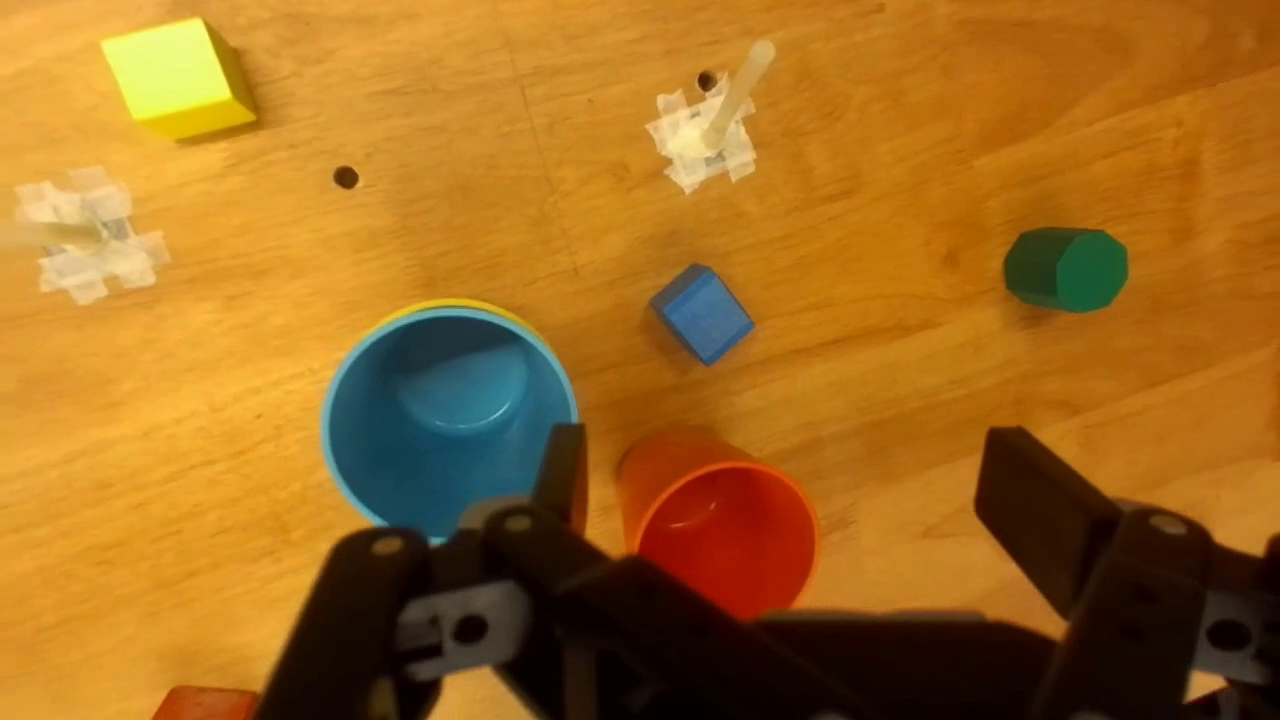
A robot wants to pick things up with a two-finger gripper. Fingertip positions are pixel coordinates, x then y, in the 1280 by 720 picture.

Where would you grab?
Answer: [[730, 622], [796, 433]]

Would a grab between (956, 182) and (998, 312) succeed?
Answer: No

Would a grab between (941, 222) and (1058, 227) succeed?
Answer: No

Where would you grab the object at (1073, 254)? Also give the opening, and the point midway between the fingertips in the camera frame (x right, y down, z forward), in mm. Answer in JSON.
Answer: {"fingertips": [[1032, 324], [1060, 205]], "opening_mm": 60, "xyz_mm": [202, -49, 368]}

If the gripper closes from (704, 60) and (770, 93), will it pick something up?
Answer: Yes

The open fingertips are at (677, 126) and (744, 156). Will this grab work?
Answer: No

